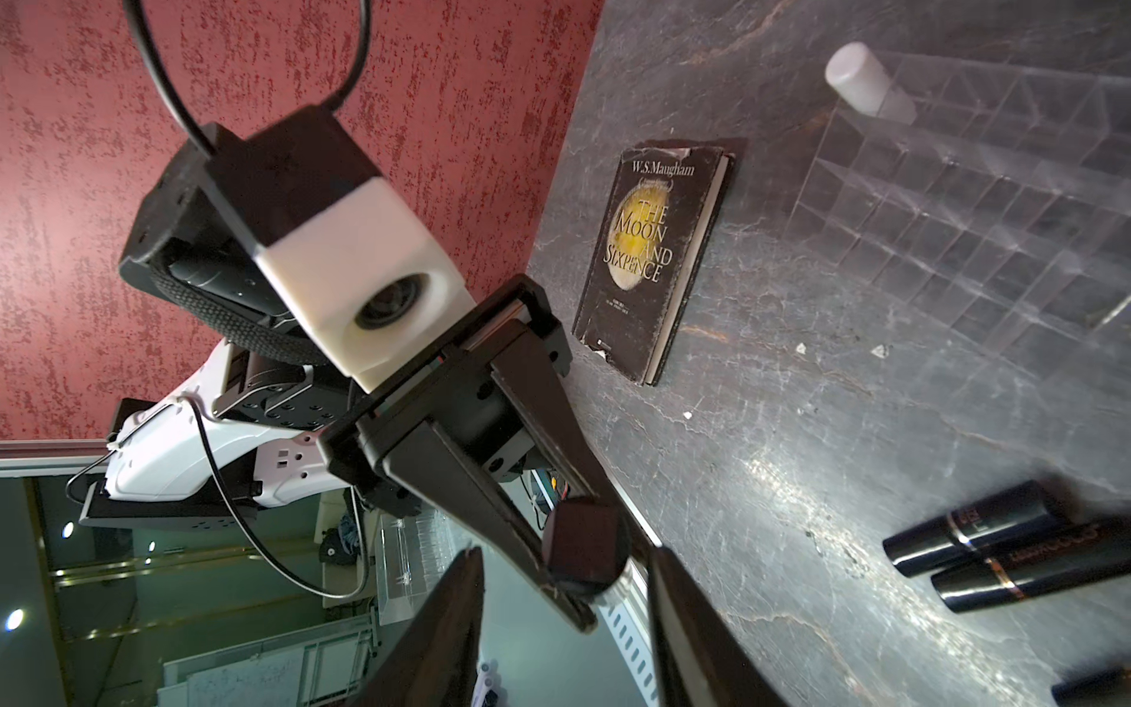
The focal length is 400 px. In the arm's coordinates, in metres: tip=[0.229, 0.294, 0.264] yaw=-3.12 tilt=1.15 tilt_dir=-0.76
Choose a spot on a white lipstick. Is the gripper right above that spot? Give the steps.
White lipstick: at (867, 83)
Going straight down, the gripper lands at: (934, 503)
Offset right in the picture: about 0.031 m, after correcting for the viewing angle (in raw pixels, the point is left of the landing spot)
Offset up in the picture: about 0.194 m
Picture right, in the arm's axes = (cos(yaw), sin(yaw)) = (cos(-3.12), sin(-3.12)) = (-1.000, -0.022)
Picture up, in the arm's axes = (-sin(yaw), cos(yaw)) = (0.022, -1.000)
Move = offset right * picture right + offset up * picture up = 0.031 * (-1.000, -0.022) + 0.194 * (0.022, -1.000) = (-0.027, -0.195) m
Target = tip + move = (0.229, 0.294) + (-0.027, -0.195) = (0.202, 0.099) m
Length of the move = sqrt((-0.027)^2 + (-0.195)^2) = 0.197 m
Lined up (within 0.02 m)? 0.197 >= 0.02, so no
